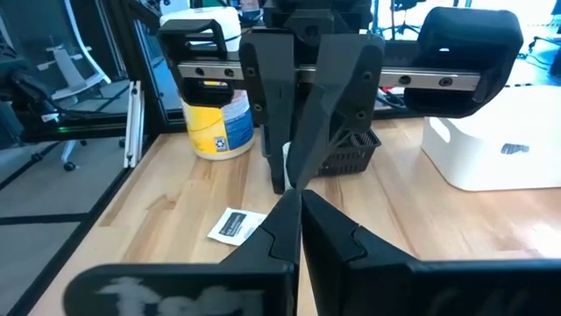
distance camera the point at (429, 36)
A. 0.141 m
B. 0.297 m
A
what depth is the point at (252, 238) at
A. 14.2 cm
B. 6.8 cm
B
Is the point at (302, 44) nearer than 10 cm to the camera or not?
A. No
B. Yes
A
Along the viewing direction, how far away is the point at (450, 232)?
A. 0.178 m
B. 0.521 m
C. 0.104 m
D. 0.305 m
D
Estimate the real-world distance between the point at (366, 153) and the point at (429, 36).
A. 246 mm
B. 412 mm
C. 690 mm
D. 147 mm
A
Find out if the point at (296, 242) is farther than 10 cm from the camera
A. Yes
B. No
B
